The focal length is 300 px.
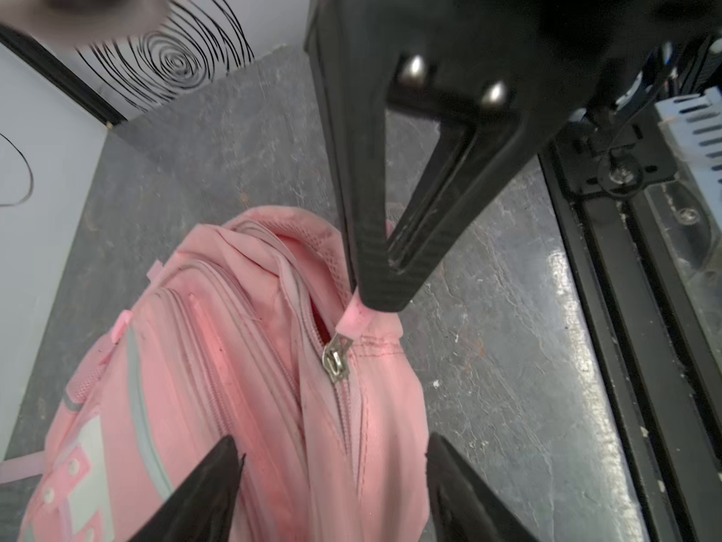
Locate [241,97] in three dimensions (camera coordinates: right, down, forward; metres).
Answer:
(-0.194, -0.260, 0.475)

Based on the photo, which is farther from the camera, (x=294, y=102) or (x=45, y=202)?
(x=45, y=202)

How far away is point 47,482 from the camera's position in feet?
0.667

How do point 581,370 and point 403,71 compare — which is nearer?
point 403,71

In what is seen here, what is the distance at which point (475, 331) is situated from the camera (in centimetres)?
26.5

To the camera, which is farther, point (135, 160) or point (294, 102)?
point (135, 160)

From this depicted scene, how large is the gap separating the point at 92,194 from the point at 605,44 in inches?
28.50

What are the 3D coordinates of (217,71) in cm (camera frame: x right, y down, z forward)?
(-28.0, -36.2, 56.7)

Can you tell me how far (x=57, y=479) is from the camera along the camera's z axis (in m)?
0.198

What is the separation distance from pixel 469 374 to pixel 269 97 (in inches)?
17.45

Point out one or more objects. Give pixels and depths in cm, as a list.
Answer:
- zip slider (337, 359): 12.1 cm

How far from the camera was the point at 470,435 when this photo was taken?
0.241 metres

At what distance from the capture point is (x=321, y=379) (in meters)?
0.133

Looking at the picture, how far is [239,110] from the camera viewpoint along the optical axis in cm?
46.6

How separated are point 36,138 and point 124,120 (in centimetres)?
17.4

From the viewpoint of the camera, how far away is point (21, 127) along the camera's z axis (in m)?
0.474

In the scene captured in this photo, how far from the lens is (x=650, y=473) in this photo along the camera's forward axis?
0.210 meters

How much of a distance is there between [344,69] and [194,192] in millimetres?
451
